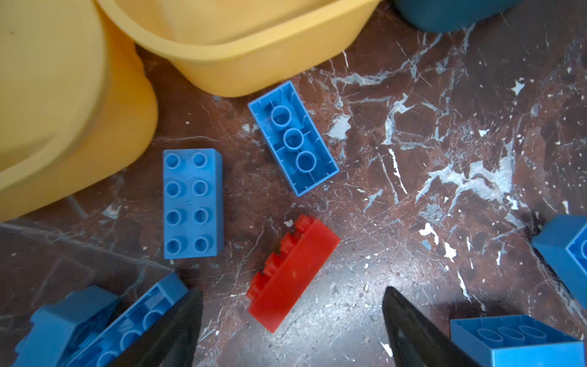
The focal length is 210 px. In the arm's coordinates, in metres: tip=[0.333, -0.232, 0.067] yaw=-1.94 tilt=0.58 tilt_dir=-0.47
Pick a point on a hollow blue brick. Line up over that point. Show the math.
Hollow blue brick: at (127, 328)
Going straight down, the gripper lands at: (288, 281)
Gap right in the picture ≈ -0.094 m
Gap up in the picture ≈ -0.026 m
Picture right, in the arm's axes = (cos(yaw), sin(yaw)) = (cos(-1.94), sin(-1.94)) = (-0.361, -0.933)
Picture up, in the arm's axes = (-sin(yaw), cos(yaw)) = (0.933, -0.361)
Move = gap right × picture right + gap up × picture up = -0.094 × (-0.361, -0.933) + (-0.026) × (0.933, -0.361) = (0.010, 0.097) m
Goal = tip + move = (0.333, -0.232) + (0.010, 0.097) = (0.343, -0.135) m
Length of the move = √(0.010² + 0.097²) = 0.098 m
Lined up before moving (within 0.02 m)? 0.098 ≥ 0.02, so no
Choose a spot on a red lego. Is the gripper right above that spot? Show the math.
Red lego: at (278, 287)
Going straight down, the gripper lands at: (288, 281)
Gap right in the picture ≈ -0.005 m
Gap up in the picture ≈ -0.003 m
Picture right, in the arm's axes = (cos(yaw), sin(yaw)) = (cos(-1.94), sin(-1.94)) = (-0.361, -0.933)
Picture up, in the arm's axes = (-sin(yaw), cos(yaw)) = (0.933, -0.361)
Move = gap right × picture right + gap up × picture up = -0.005 × (-0.361, -0.933) + (-0.003) × (0.933, -0.361) = (-0.001, 0.006) m
Goal = tip + move = (0.333, -0.232) + (-0.001, 0.006) = (0.332, -0.226) m
Length of the move = √((-0.001)² + 0.006²) = 0.006 m
Lined up (within 0.02 m)? 0.006 < 0.02, so yes
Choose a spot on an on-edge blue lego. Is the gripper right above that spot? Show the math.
On-edge blue lego: at (294, 140)
Going straight down, the gripper lands at: (288, 281)
Gap right in the picture ≈ 0.006 m
Gap up in the picture ≈ 0.082 m
Picture right, in the arm's axes = (cos(yaw), sin(yaw)) = (cos(-1.94), sin(-1.94)) = (-0.361, -0.933)
Picture up, in the arm's axes = (-sin(yaw), cos(yaw)) = (0.933, -0.361)
Move = gap right × picture right + gap up × picture up = 0.006 × (-0.361, -0.933) + 0.082 × (0.933, -0.361) = (0.074, -0.035) m
Goal = tip + move = (0.333, -0.232) + (0.074, -0.035) = (0.407, -0.267) m
Length of the move = √(0.074² + (-0.035)²) = 0.082 m
Lined up (within 0.02 m)? 0.082 ≥ 0.02, so no
